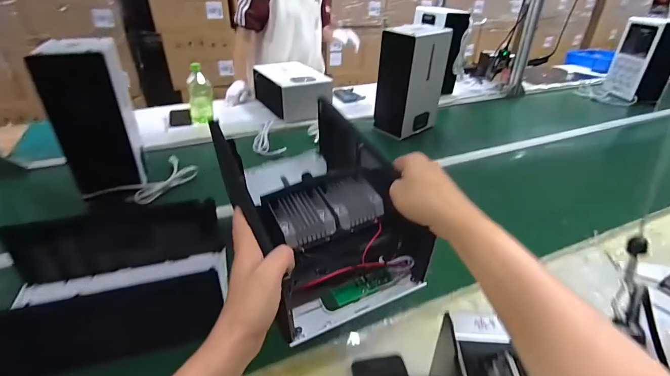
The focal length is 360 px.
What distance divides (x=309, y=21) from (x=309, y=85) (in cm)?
42.1

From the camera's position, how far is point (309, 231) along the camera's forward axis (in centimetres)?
43.5

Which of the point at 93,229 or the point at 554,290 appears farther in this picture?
the point at 93,229

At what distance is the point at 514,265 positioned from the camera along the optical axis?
0.282 metres

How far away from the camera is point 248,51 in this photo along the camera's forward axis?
1497 mm

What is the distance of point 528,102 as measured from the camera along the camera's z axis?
1729 mm

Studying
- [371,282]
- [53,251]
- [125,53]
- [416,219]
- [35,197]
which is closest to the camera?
[416,219]

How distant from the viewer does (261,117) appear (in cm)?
136.9

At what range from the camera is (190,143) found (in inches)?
50.00

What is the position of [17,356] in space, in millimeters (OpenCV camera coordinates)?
(-392, 209, 439)

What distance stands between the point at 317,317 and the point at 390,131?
0.899 m

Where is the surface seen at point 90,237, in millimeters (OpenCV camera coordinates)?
(-433, 88, 630)

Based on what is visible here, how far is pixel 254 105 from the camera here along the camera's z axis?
4.666ft

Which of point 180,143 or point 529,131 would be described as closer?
point 180,143

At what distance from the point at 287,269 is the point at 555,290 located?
22.8 centimetres

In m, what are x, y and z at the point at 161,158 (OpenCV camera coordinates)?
(-0.556, -0.093, 1.140)

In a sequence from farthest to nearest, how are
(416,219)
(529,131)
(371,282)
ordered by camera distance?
1. (529,131)
2. (371,282)
3. (416,219)

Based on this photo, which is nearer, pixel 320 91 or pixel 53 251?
pixel 53 251

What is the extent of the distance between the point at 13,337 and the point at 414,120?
1.121 metres

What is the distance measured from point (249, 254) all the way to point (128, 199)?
0.619 metres

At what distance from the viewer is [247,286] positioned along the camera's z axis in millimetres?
330

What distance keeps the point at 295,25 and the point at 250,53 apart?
8.67 inches

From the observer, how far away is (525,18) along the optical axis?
1525 mm
